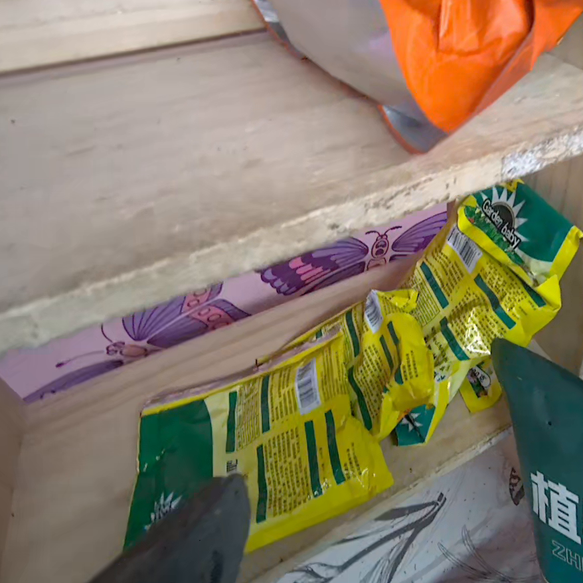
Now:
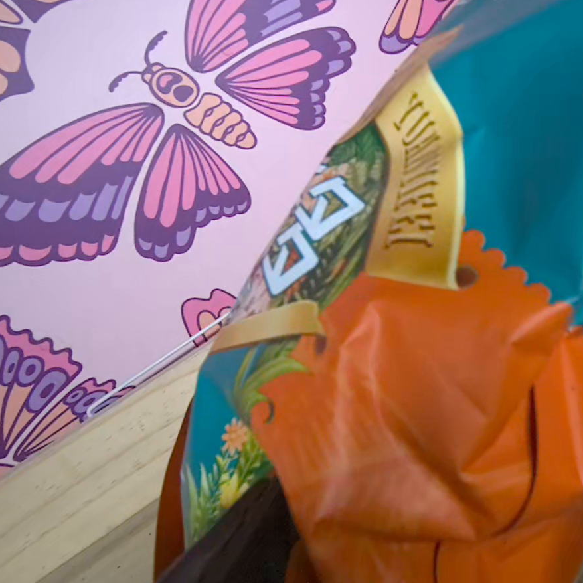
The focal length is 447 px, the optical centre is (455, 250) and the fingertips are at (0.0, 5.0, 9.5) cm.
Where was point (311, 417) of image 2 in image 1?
out of view
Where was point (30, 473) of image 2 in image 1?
out of view
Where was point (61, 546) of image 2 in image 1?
[57, 45]
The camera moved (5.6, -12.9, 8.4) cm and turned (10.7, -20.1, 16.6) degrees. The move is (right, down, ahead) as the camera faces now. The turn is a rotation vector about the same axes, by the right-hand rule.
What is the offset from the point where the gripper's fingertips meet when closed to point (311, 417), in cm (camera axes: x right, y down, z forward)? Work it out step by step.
In image 1: out of view, so can't triangulate
Depth by eye ≈ 7.9 cm
Right of the camera ≈ -2.5 cm
Down from the camera ≈ 2.8 cm
From the fingertips = (right, down, depth) − fingertips = (-2.5, 2.8, 7.9) − (0.0, 5.0, 9.5) = (-2.5, -2.2, -1.6) cm
Between the fingers? no
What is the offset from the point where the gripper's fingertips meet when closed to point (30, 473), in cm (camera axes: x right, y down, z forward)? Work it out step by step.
In image 1: out of view, so can't triangulate
Depth by eye ≈ 20.4 cm
Right of the camera ≈ -19.4 cm
Down from the camera ≈ 9.6 cm
From the fingertips = (right, down, depth) − fingertips = (-19.4, 9.6, 20.4) − (0.0, 5.0, 9.5) = (-19.4, 4.6, 10.9) cm
Between the fingers? no
